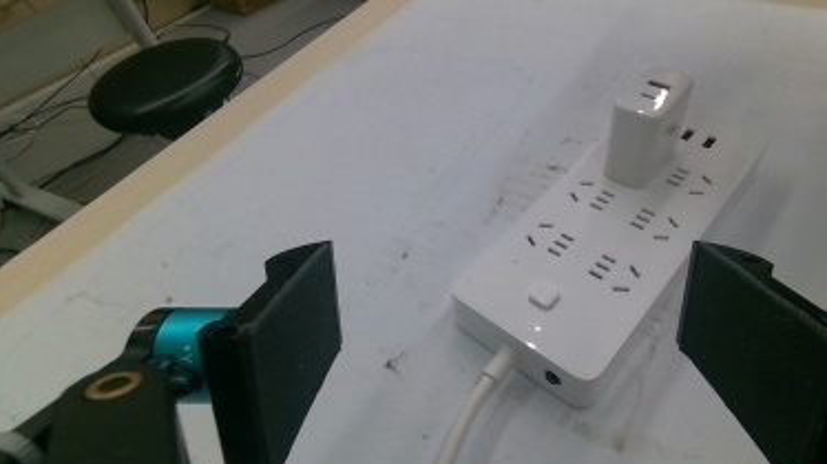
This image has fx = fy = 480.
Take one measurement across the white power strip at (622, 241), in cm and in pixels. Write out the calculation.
Physical size ≈ 8.7 cm
Opposite edges: (548, 190), (676, 278)
Size in the image = √((676 - 548)² + (278 - 190)²) = 155 px
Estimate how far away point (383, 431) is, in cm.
23.2
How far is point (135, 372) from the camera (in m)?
0.07
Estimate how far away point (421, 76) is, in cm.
43.8
